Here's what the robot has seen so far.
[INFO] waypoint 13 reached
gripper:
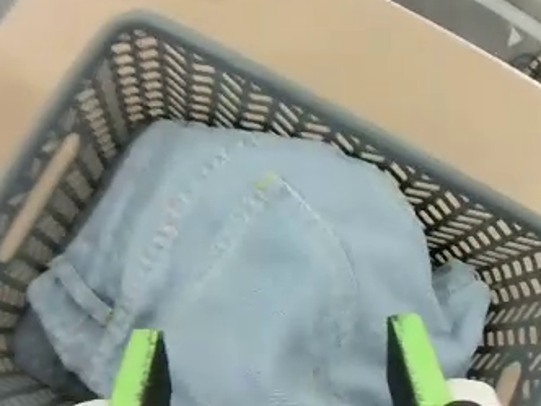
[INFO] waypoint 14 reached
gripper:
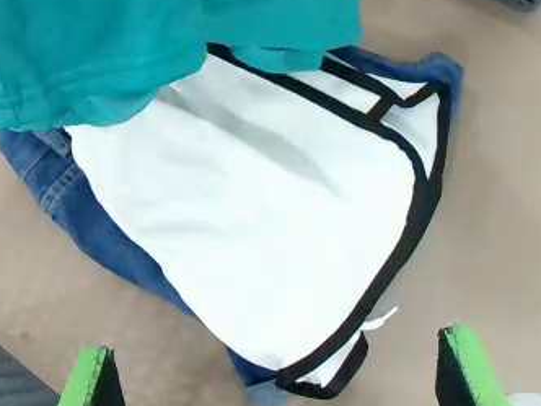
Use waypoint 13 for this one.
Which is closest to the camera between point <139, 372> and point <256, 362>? Point <139, 372>.
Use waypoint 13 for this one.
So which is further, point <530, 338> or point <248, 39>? Point <248, 39>.
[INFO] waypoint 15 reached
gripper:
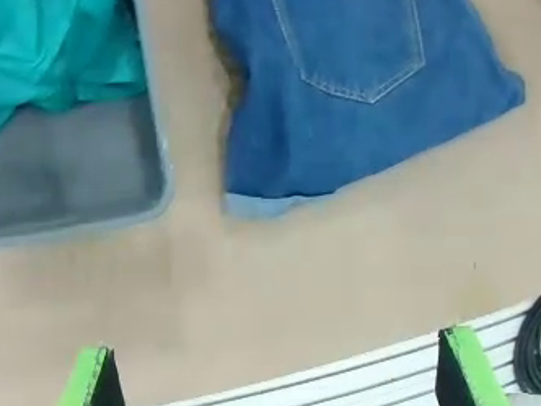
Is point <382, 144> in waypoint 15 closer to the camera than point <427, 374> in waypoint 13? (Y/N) N.
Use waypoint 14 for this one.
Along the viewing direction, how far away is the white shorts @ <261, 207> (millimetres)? 377 millimetres.
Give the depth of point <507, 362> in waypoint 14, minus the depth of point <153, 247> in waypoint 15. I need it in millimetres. -96 millimetres.
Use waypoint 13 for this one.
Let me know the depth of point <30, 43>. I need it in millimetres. 416 millimetres.
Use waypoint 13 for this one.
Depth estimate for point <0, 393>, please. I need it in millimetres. 274 millimetres.
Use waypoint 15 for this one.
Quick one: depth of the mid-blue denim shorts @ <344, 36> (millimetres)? 480 millimetres.
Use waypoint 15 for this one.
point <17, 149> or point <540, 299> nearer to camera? Point <17, 149>.
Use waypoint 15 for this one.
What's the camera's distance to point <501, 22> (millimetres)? 524 millimetres.
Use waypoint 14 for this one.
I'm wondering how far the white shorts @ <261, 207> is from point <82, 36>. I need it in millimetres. 209 millimetres.
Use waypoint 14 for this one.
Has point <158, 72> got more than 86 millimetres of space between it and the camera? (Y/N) Y.
